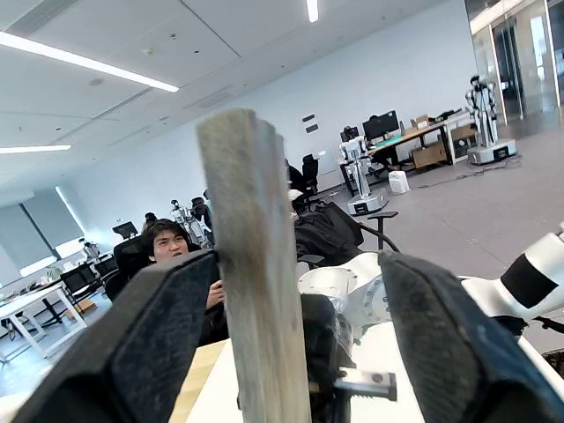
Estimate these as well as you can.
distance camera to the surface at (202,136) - 8.3 cm.
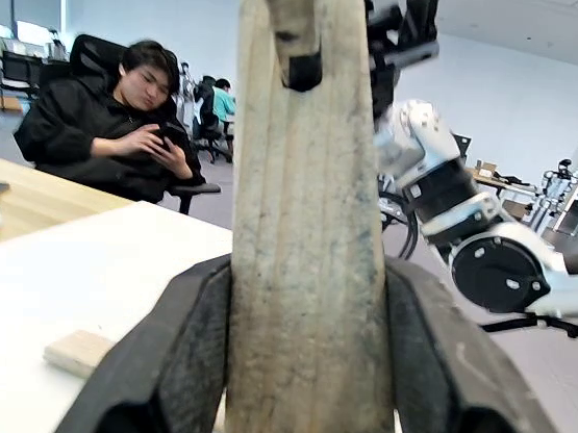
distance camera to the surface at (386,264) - 8.2 cm.
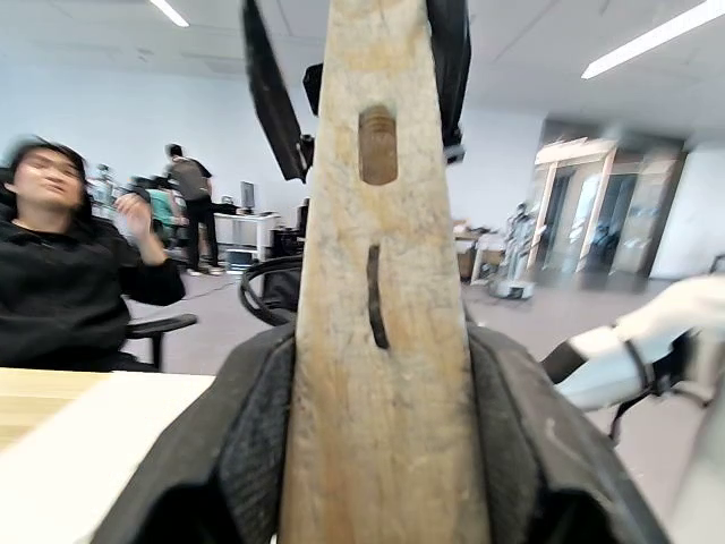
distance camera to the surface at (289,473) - 7.0 cm.
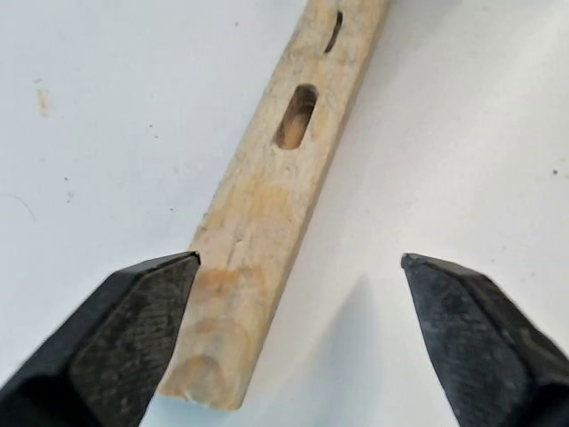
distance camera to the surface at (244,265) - 9.6 cm.
